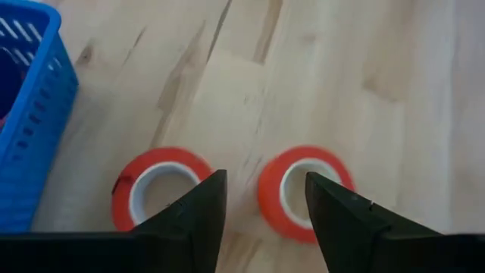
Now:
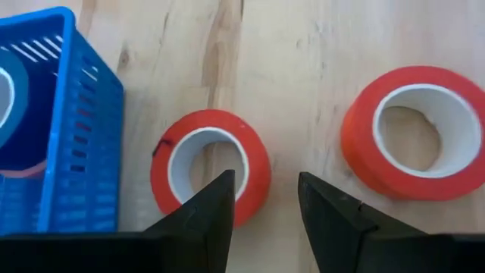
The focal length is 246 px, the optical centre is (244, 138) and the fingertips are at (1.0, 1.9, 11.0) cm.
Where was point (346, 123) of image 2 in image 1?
[264, 175]
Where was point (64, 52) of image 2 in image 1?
[43, 52]
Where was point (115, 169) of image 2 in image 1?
[45, 168]
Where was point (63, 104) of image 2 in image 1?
[26, 100]
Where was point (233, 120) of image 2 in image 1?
[190, 155]
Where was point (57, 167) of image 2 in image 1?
[3, 158]
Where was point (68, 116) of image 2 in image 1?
[26, 110]
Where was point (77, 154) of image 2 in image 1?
[21, 144]
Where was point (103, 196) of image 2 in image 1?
[27, 194]
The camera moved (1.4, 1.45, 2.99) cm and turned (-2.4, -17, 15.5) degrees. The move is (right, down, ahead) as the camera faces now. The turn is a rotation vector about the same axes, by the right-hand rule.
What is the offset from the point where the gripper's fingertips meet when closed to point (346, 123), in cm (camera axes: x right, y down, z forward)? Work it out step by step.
In image 1: (264, 175)
Lens distortion: small
Corrected for the turn = (264, 175) rotated by (2.4, 17, -15.5) degrees = (349, 150)
Disparity in y = 150 - 123 = 27 px
Pixels from centre = 150 - 138 = 12 px
Depth = (focal length * move down - pixels from centre * move ahead) / disparity = (246 * 1.45 - 12 * 2.99) / 27 = (356.7 - 35.88) / 27 = 320.82 / 27 = 11.9 cm
Right of the camera = (x - centre x) * depth / focal length = (346 - 244) * 11.9 / 246 = 4.9 cm
Down from the camera = (y - centre y) * depth / focal length = (123 - 138) * 11.9 / 246 = -0.7 cm
Offset = (right, down, depth) - fingertips = (4.9, -0.7, 11.9) - (1.0, 1.9, 11.0) = (3.9, -2.6, 0.9) cm
Between the fingers? no
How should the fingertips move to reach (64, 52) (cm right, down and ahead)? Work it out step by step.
In image 1: (43, 52)
Lens distortion: small
Corrected for the turn = (43, 52) rotated by (2.4, 17, -15.5) degrees = (128, 95)
Disparity in x = 128 - 64 = 64 px
Pixels from centre = 128 - 244 = -116 px
Depth = (focal length * move right - pixels from centre * move ahead) / disparity = (246 * 1.4 - (-116) * 2.99) / 64 = (344.4 - (-346.84)) / 64 = 691.24 / 64 = 10.8 cm
Right of the camera = (x - centre x) * depth / focal length = (64 - 244) * 10.8 / 246 = -7.9 cm
Down from the camera = (y - centre y) * depth / focal length = (52 - 138) * 10.8 / 246 = -3.8 cm
Offset = (right, down, depth) - fingertips = (-7.9, -3.8, 10.8) - (1.0, 1.9, 11.0) = (-8.9, -5.7, -0.2) cm
Between the fingers? no
